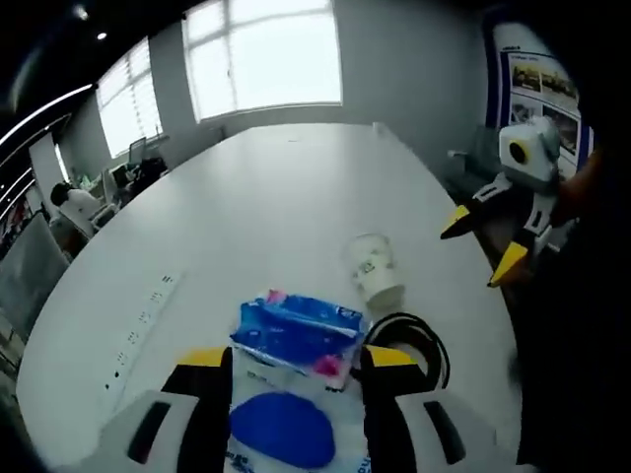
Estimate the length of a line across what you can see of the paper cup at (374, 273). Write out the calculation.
Physical span: about 10.2 cm
Edge pixels: (362, 234), (386, 308)
Span in the image = sqrt((386 - 362)^2 + (308 - 234)^2) = 78 px
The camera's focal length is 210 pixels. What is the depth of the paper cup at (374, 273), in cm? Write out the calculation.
Distance from the camera = focal length * physical span / span in the image = 210 * 10.2 / 78 = 27.5 cm
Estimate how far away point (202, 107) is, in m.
1.90
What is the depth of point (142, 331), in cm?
25.4
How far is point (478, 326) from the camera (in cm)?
20.7
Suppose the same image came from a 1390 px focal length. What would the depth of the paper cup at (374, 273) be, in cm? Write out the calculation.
Distance from the camera = focal length * physical span / span in the image = 1390 * 10.2 / 78 = 181.8 cm
